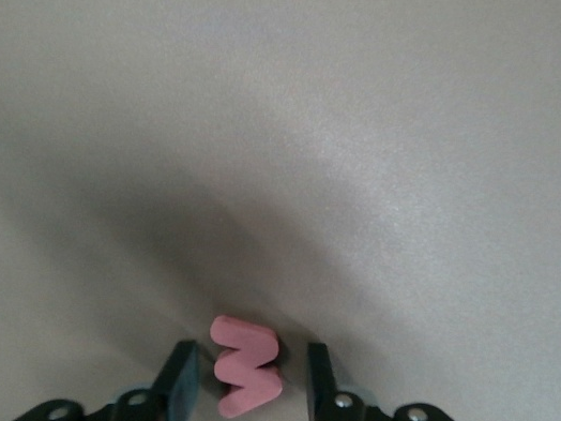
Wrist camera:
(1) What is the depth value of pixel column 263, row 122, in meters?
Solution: 0.153 m or so.
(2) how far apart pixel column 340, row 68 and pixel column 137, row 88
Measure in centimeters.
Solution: About 7.5 cm, straight-line.
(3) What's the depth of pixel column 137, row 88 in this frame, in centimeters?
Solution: About 15.3 cm.
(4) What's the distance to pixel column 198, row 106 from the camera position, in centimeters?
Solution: It's roughly 15.3 cm from the lens.
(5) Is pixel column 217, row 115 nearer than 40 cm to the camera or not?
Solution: yes
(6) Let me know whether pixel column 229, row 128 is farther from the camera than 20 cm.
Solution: no
